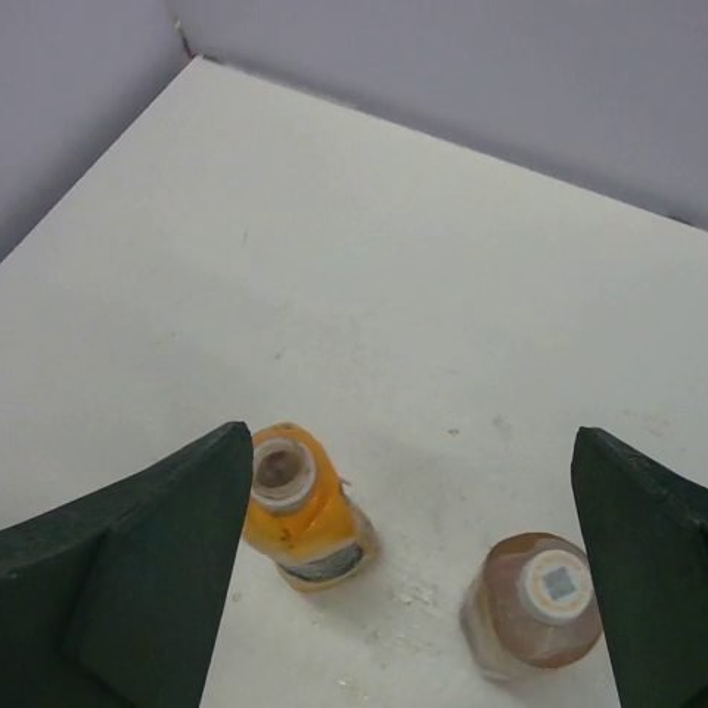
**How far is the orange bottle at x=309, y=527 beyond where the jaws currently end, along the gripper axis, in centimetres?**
Approx. 4.6cm.

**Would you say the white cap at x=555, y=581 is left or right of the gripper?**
Right.

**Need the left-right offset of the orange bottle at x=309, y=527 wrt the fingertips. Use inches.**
Left 1.9in.

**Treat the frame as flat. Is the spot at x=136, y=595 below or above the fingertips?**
Below.

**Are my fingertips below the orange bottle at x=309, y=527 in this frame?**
No.

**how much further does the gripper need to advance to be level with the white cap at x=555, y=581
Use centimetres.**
Approx. 2.0cm.

